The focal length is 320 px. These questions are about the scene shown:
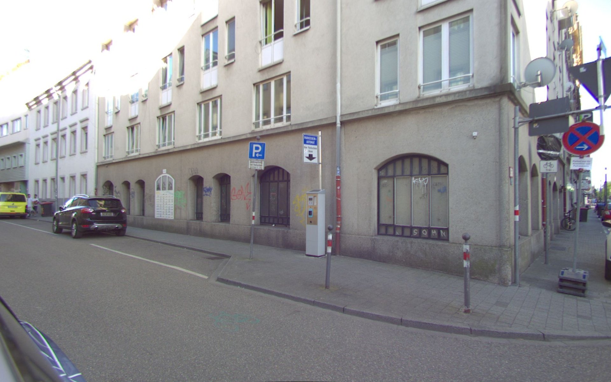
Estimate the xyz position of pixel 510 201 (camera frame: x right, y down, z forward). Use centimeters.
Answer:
(390, 20, 592)

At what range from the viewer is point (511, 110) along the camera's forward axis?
606cm

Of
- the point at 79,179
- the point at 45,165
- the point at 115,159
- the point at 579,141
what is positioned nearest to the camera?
the point at 579,141

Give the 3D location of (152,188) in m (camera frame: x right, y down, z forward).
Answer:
(-6.95, -0.06, 14.94)

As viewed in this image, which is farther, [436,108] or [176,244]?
[176,244]

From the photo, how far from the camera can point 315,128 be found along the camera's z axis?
8492mm

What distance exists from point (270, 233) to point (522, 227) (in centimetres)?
640

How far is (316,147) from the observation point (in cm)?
831

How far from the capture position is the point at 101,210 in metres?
12.5

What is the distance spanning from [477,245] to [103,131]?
20678mm

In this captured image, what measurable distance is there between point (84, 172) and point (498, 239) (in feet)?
77.2

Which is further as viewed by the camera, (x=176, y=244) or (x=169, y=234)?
(x=169, y=234)

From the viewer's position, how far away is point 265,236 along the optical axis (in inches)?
390

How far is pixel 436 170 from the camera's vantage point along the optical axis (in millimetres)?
6983

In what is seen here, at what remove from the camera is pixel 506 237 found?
588 centimetres

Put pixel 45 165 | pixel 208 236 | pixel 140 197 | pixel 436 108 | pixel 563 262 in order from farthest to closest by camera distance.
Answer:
pixel 45 165 → pixel 140 197 → pixel 208 236 → pixel 563 262 → pixel 436 108

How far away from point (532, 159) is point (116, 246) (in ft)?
40.8

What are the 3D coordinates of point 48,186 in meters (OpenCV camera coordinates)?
(-20.46, -0.29, 25.76)

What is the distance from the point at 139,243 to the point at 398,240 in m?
9.00

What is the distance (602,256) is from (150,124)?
17.7 metres

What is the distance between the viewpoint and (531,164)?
8.02 metres

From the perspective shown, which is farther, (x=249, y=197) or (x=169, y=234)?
(x=169, y=234)

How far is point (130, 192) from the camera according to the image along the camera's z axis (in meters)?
16.5
